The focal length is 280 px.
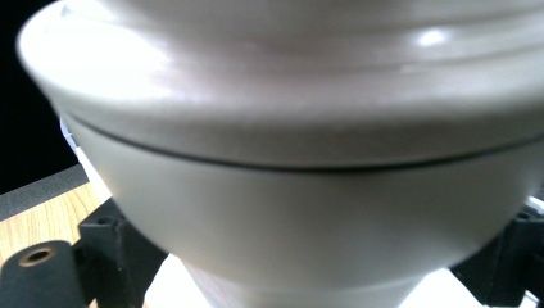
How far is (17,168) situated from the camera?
1.312 m

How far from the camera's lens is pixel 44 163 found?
4.563 ft

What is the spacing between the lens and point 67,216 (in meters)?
0.446

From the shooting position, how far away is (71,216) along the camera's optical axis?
44.6 centimetres

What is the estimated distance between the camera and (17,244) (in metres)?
0.413

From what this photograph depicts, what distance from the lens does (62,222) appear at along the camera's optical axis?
1.432ft

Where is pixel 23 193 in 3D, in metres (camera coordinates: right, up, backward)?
(-1.209, -0.193, -1.351)

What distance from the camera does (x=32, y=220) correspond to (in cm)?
44.5

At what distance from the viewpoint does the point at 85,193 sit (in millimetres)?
485

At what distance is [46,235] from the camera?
1.380 ft
